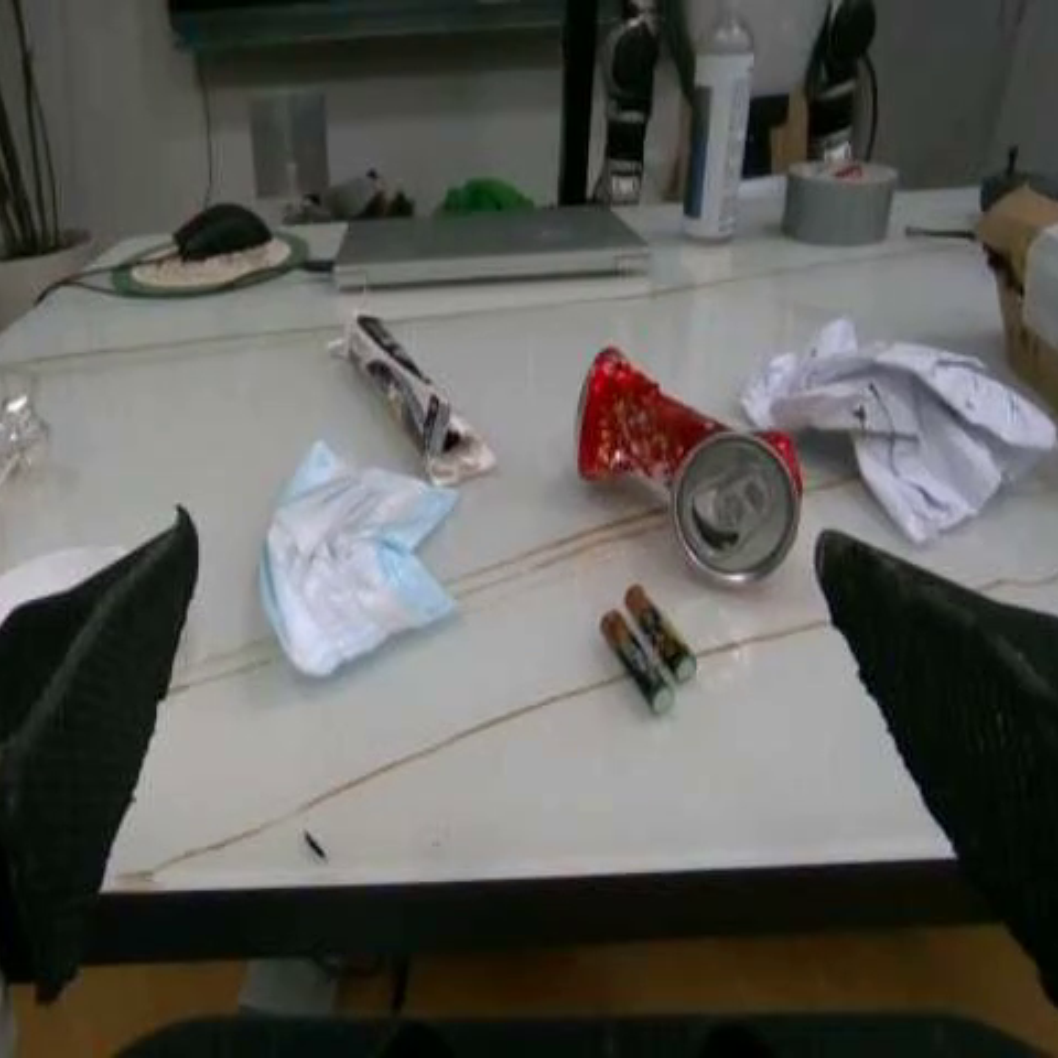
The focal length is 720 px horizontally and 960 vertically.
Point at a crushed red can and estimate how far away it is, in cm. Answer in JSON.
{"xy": [737, 483], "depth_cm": 31.3}
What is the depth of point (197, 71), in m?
2.335
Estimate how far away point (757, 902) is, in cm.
23.1
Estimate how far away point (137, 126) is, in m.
2.386
